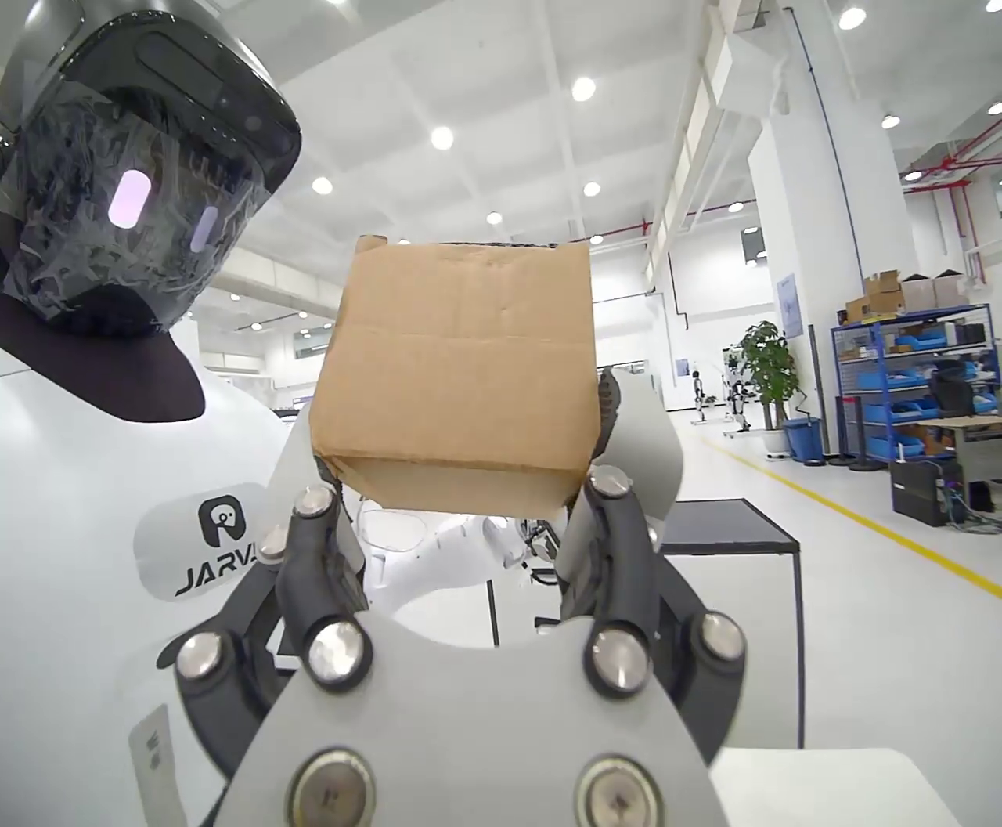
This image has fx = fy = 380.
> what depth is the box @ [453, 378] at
~0.108 m.
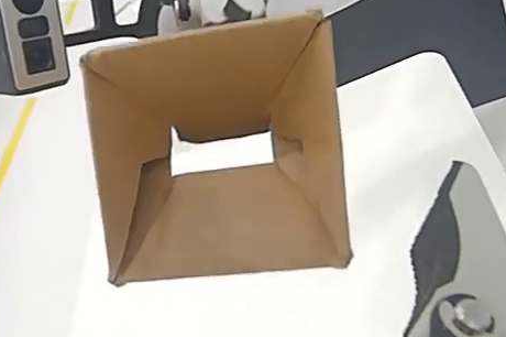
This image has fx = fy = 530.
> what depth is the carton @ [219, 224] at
~0.182 m.
